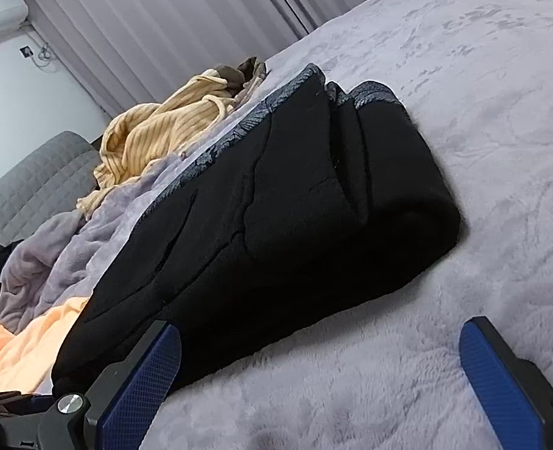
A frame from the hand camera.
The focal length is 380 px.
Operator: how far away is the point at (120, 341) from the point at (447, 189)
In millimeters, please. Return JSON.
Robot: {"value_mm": 189}
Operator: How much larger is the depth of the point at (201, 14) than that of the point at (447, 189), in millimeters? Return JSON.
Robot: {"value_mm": 1683}
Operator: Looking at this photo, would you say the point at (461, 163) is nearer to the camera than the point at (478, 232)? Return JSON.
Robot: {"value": false}
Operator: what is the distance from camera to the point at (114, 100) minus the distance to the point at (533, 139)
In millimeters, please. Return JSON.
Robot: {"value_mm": 2184}
